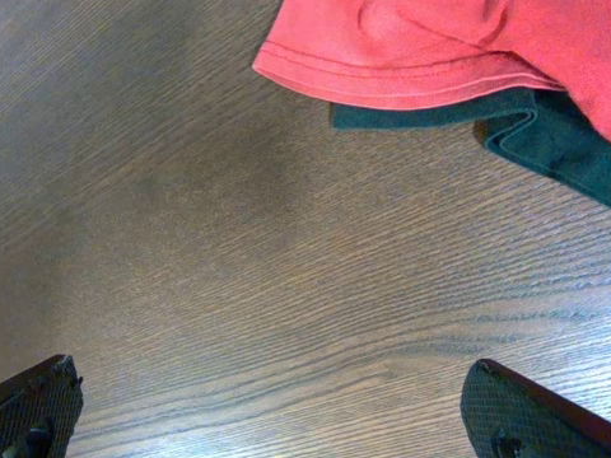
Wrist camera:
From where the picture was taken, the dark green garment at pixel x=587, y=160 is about 192 mm away.
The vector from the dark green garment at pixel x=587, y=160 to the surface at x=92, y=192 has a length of 291 mm.
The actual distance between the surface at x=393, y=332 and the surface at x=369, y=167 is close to 89 mm.
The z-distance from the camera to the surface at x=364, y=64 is 216 mm.
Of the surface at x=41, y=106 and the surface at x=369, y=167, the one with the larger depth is the surface at x=41, y=106.
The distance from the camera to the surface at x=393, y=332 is 225 mm.
